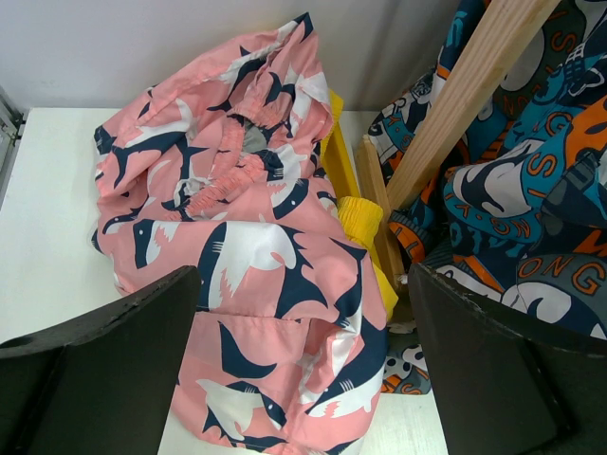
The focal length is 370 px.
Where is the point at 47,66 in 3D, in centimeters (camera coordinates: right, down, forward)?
(-34.9, -21.8, 50.0)

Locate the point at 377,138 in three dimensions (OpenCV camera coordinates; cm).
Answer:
(10.7, -12.8, 53.6)

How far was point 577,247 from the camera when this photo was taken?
0.784 feet

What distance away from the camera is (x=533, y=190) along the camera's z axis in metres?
0.245

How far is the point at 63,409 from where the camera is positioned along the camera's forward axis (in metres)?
0.068

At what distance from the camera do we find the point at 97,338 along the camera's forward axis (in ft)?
0.258

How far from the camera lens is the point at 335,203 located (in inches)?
16.53

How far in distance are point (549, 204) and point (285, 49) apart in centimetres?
33.3

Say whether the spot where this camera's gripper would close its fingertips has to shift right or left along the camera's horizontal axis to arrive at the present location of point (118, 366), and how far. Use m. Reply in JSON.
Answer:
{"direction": "left", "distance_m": 0.042}

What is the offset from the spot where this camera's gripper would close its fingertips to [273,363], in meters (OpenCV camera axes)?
(-0.021, 0.085, 0.128)

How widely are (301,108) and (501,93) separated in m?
0.217

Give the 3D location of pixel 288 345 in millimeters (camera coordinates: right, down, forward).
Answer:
(-12, 90, 280)

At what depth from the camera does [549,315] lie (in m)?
0.234

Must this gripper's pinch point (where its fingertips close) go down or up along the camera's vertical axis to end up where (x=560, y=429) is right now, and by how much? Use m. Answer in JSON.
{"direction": "down", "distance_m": 0.019}

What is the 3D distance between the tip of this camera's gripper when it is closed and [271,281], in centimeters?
13.9

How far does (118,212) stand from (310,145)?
0.254 metres

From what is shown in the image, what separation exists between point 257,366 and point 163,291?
18.4 centimetres

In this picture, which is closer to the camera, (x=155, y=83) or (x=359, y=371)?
(x=359, y=371)

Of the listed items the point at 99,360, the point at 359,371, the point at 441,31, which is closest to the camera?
the point at 99,360

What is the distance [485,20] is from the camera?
11.39 inches

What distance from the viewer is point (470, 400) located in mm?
94

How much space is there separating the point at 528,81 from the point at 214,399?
40.4 cm

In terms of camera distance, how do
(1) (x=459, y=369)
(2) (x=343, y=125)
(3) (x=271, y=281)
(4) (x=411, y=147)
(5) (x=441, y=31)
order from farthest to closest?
(2) (x=343, y=125)
(5) (x=441, y=31)
(4) (x=411, y=147)
(3) (x=271, y=281)
(1) (x=459, y=369)

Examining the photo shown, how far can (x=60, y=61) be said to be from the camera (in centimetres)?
49.5

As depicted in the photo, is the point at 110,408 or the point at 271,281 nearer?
the point at 110,408

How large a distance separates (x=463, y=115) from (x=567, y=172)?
0.129 m

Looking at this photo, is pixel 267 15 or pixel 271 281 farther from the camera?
pixel 267 15
